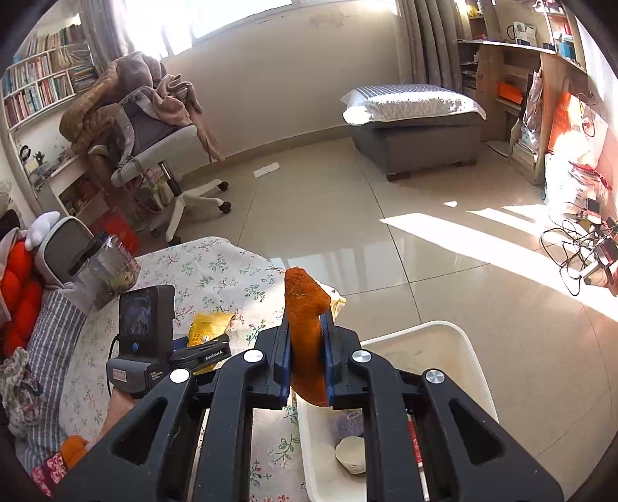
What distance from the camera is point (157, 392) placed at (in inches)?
2.07

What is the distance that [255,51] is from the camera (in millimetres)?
1146

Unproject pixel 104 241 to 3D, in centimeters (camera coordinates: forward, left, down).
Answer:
(43.4, 51.5, -2.8)

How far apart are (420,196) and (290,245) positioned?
557mm

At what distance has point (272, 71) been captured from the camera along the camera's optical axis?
126.1cm

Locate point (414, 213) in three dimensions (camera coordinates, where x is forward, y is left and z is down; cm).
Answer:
(81.7, -39.1, -14.6)

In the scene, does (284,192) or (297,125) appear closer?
(284,192)

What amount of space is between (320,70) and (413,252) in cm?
137.0

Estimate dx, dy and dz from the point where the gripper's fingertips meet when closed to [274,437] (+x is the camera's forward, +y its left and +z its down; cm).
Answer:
(7.8, 4.1, 17.2)

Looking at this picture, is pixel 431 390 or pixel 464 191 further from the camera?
pixel 464 191

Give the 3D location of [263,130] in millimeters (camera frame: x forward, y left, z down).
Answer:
(1580, 340, -905)

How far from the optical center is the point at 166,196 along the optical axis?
157.5cm

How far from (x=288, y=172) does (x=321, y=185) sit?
1.048 ft

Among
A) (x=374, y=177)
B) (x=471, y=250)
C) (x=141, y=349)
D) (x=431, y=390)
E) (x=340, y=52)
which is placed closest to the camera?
(x=431, y=390)

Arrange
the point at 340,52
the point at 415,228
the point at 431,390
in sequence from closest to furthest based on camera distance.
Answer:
the point at 431,390 < the point at 415,228 < the point at 340,52

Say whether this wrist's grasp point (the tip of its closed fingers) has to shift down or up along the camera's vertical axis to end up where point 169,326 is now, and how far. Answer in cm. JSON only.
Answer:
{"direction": "down", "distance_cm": 4.2}

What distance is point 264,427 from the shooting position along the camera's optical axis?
218mm

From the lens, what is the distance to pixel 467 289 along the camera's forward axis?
1.801 feet

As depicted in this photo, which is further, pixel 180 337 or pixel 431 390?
pixel 180 337

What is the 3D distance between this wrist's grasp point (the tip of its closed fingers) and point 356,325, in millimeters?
487

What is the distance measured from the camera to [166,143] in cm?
82.7

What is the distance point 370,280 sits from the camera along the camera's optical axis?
66.5 centimetres

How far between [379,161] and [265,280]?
892 millimetres

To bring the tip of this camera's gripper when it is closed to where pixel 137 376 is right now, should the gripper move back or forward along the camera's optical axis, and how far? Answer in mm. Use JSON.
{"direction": "forward", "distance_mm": 25}

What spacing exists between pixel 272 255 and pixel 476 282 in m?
0.684

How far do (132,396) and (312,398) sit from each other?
0.663ft

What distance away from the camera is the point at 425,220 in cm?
77.9
